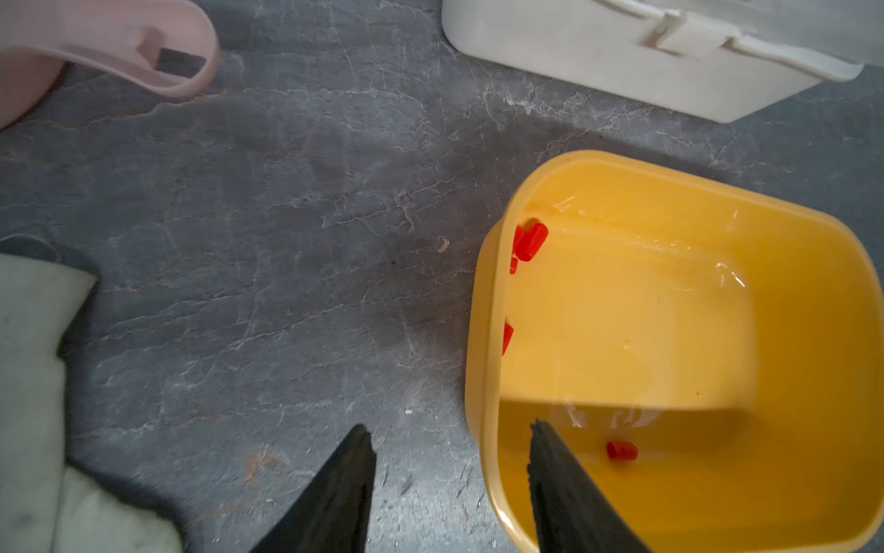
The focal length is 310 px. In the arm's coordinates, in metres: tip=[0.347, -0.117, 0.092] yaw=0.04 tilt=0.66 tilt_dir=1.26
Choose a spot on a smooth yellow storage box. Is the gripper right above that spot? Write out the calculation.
Smooth yellow storage box: pixel (692, 309)
Where the gripper would land: (408, 387)
Gap right in the picture ≈ 0.202 m
Gap up in the picture ≈ 0.041 m
Picture right, in the arm's axes = (cos(yaw), sin(yaw)) = (cos(0.04), sin(0.04)) = (0.999, 0.040)
Picture up, in the arm's axes = (-sin(yaw), cos(yaw)) = (-0.040, 0.999)
Move = gap right * picture right + gap up * picture up = 0.202 * (0.999, 0.040) + 0.041 * (-0.040, 0.999) = (0.200, 0.049) m
New position = tip + move = (0.347, -0.117) + (0.200, 0.049) = (0.547, -0.068) m
Distance to move = sqrt(0.200^2 + 0.049^2) = 0.206 m
Lined up (within 0.02 m)? 0.206 >= 0.02, so no
